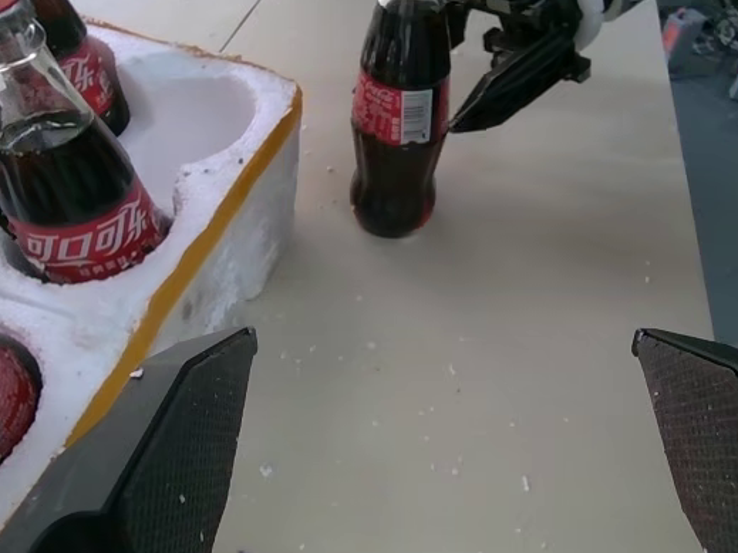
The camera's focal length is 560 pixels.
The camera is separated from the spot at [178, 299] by 22.8 cm.
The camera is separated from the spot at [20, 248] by 22.3 cm.
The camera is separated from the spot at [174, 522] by 6.7 cm.
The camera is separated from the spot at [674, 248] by 37.3 cm.
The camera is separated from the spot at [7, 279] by 21.8 cm.
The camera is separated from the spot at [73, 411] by 18.4 cm.
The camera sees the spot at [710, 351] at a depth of 7.8 cm.
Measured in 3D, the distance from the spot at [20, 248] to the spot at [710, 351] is 23.6 cm.
